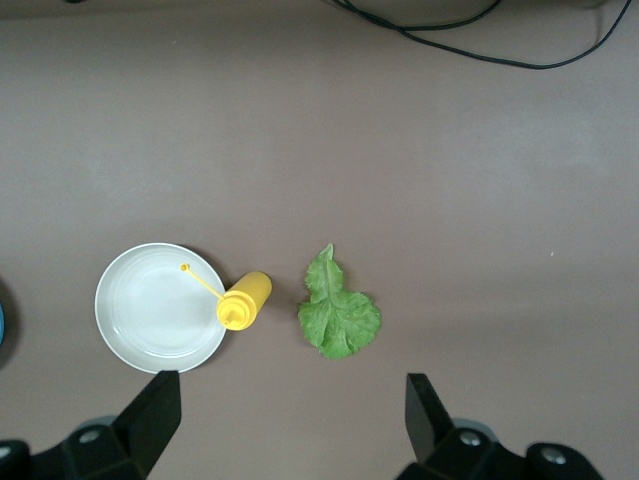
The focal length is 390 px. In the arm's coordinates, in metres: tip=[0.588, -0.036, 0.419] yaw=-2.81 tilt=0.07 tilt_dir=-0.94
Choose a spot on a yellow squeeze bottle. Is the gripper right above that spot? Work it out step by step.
Yellow squeeze bottle: pixel (243, 300)
Where the gripper would land: (317, 267)
Offset right in the image ~ -0.082 m
Offset up in the image ~ -0.021 m
Image right, in the arm's axes = (cos(yaw), sin(yaw)) = (cos(-2.81), sin(-2.81)) = (-0.946, -0.326)
Image up, in the arm's axes = (-sin(yaw), cos(yaw)) = (0.326, -0.946)
Move = offset right * image right + offset up * image up = -0.082 * (-0.946, -0.326) + (-0.021) * (0.326, -0.946) = (0.071, 0.047) m
Target = tip + move = (0.588, -0.036) + (0.071, 0.047) = (0.659, 0.011) m
Length of the move = sqrt(0.071**2 + 0.047**2) = 0.085 m
Lined up (within 0.02 m)? 0.085 >= 0.02, so no
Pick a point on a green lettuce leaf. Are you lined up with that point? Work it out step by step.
Green lettuce leaf: pixel (340, 320)
Where the gripper would land: (317, 267)
Offset right in the image ~ 0.034 m
Offset up in the image ~ -0.079 m
Image right, in the arm's axes = (cos(yaw), sin(yaw)) = (cos(-2.81), sin(-2.81)) = (-0.946, -0.326)
Image up, in the arm's axes = (-sin(yaw), cos(yaw)) = (0.326, -0.946)
Move = offset right * image right + offset up * image up = 0.034 * (-0.946, -0.326) + (-0.079) * (0.326, -0.946) = (-0.058, 0.064) m
Target = tip + move = (0.588, -0.036) + (-0.058, 0.064) = (0.530, 0.028) m
Length of the move = sqrt((-0.058)**2 + 0.064**2) = 0.086 m
Lined up (within 0.02 m)? 0.086 >= 0.02, so no
